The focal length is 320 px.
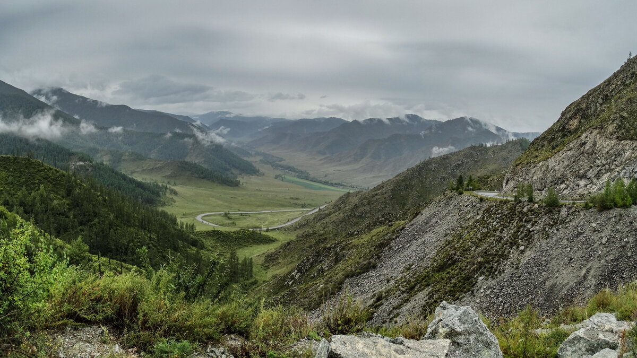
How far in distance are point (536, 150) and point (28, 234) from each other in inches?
3695

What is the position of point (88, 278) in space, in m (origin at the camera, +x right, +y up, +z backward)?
(-7.25, -3.15, -9.98)

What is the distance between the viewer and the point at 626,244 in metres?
24.6

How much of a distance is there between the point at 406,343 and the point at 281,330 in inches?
171

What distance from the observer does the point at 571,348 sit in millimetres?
8992

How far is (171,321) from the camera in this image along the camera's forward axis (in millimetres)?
9117

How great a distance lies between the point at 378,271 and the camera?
46438mm

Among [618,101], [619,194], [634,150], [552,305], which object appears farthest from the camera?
[618,101]

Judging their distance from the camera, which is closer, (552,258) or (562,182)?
(552,258)

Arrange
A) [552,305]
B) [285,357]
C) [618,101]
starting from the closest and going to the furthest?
[285,357] < [552,305] < [618,101]

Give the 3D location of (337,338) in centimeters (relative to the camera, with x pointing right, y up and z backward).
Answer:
(48, -394, -781)

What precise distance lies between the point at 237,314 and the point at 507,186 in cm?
7730

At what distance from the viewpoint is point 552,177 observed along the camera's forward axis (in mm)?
61156

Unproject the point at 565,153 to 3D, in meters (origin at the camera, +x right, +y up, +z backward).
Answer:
(49.11, 5.06, -62.75)

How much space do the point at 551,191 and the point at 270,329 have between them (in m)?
36.5

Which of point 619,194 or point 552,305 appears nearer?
point 552,305

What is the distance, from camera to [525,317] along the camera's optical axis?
12.6 m

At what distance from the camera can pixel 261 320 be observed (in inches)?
428

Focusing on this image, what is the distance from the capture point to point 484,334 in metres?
8.53

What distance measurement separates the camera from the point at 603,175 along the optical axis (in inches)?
1946

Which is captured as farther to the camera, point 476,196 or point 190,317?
point 476,196

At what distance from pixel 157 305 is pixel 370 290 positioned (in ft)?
121

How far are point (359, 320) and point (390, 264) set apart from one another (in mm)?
37630
